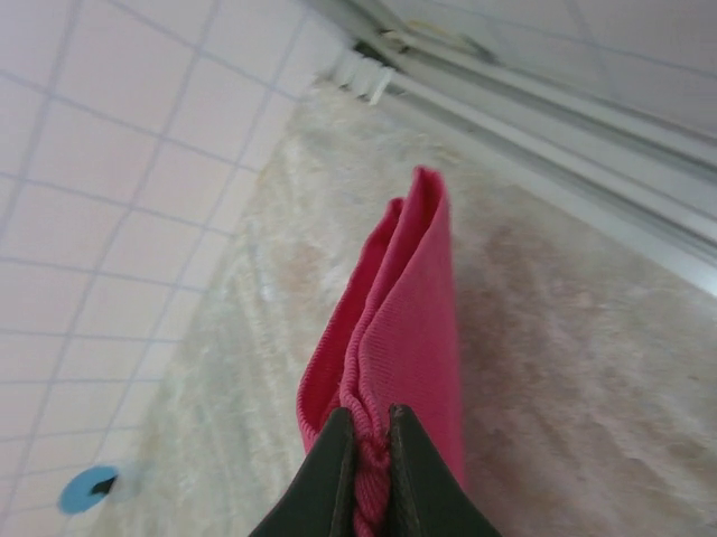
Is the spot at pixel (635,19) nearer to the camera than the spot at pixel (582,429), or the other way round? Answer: spot at pixel (635,19)
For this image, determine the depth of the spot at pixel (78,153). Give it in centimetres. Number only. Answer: 33.6
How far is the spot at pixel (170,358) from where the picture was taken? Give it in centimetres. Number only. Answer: 51.2
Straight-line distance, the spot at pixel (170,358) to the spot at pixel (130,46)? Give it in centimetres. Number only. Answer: 33.5
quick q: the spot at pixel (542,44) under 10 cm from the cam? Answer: no
